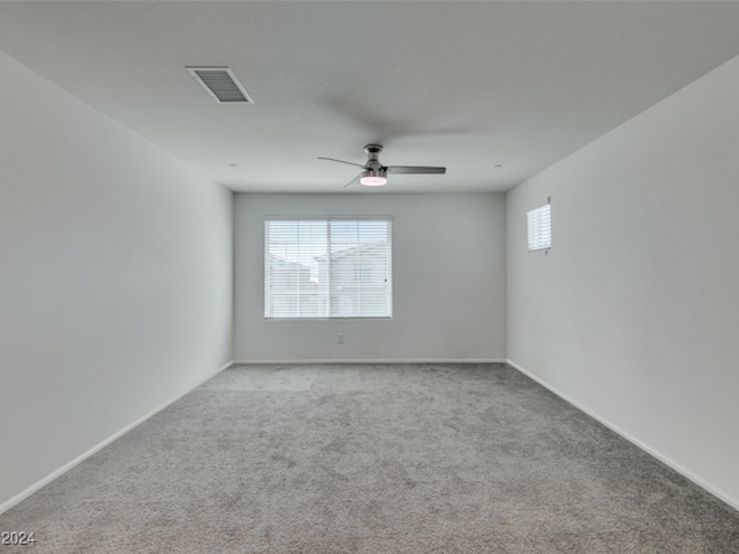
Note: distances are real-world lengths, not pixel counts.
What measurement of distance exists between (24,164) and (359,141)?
2326mm

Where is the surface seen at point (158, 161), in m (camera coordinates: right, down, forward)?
(-1.99, -1.08, 3.90)

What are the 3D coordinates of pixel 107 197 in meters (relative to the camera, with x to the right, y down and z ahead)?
(-2.00, -0.61, 3.18)

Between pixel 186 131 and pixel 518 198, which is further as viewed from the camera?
pixel 518 198

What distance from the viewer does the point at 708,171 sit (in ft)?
7.84

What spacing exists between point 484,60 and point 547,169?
9.02ft

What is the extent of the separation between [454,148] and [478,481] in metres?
2.82

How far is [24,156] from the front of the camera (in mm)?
2417

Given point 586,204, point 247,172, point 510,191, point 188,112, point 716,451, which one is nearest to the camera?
point 716,451

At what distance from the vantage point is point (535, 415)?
3699 millimetres

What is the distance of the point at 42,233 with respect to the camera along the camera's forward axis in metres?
2.55

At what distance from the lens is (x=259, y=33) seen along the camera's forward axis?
79.0 inches

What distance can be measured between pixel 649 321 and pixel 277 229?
15.5ft

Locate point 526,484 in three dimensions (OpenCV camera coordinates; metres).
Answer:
(0.96, 1.27, 2.49)

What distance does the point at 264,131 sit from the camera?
3.39 metres

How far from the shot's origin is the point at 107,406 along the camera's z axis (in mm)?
3167

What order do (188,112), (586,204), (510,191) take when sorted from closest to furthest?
(188,112)
(586,204)
(510,191)

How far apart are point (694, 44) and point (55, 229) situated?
3.83m

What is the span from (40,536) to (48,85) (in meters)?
2.55

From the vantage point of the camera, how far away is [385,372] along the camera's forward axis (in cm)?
539

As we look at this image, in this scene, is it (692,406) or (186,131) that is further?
(186,131)

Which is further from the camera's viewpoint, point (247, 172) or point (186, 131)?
point (247, 172)

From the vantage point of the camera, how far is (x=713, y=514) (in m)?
2.14
